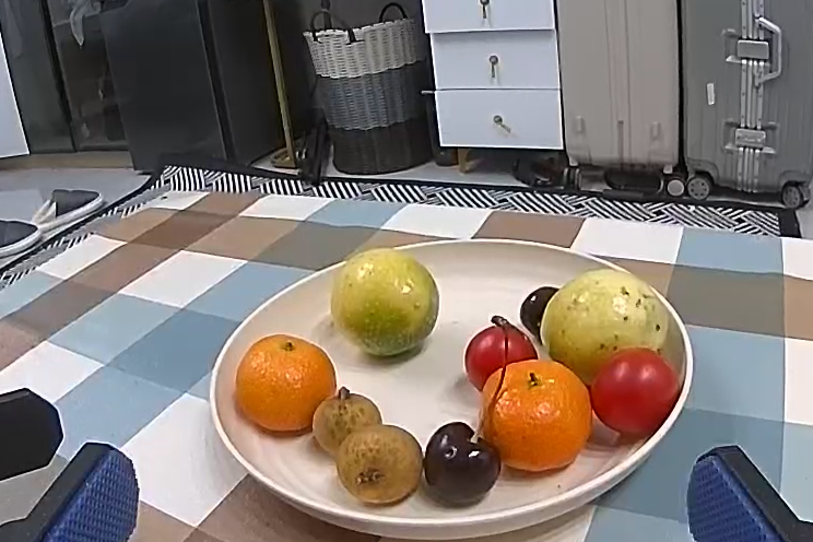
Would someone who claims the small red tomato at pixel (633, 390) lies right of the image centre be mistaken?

No

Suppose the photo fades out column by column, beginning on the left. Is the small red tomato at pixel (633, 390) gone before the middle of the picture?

No

